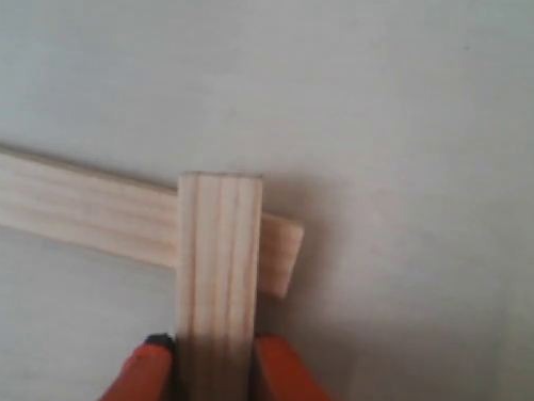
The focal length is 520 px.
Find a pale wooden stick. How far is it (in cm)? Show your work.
Position in the image: (64, 203)
Opposite edges: (18, 229), (36, 158)
Size in the image = √((36 - 18)² + (229 - 158)²) = 73 px
Actual size ≈ 1.7 cm
Distance = focal length · actual size / size in the image = 520 · 1.7 / 73 = 12.1 cm
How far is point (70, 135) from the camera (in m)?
0.129
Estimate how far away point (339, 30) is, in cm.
12.4
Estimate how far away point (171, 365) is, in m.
0.101
